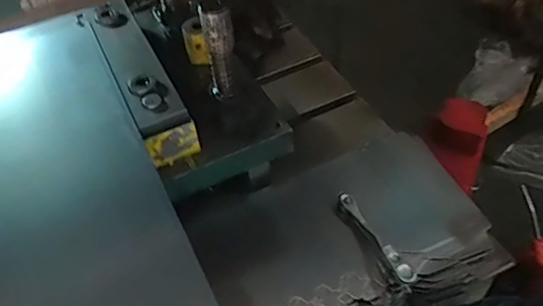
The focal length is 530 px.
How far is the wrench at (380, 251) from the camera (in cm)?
71.2
